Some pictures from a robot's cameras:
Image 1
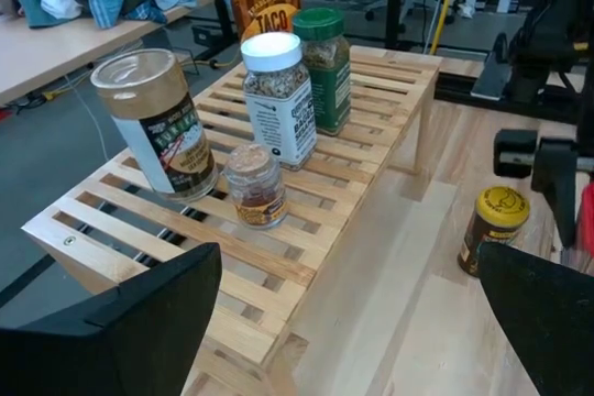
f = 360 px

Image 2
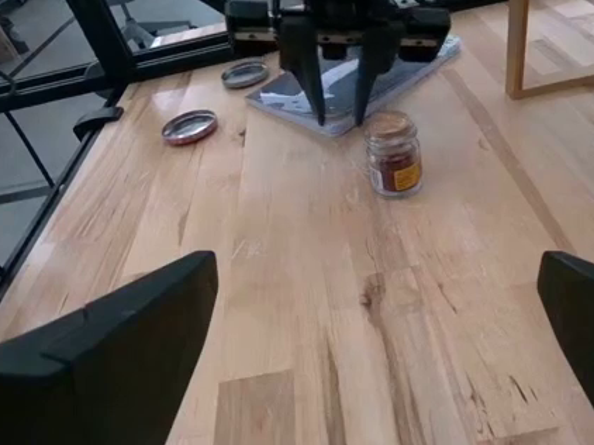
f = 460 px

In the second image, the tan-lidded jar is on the right.
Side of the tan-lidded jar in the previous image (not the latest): left.
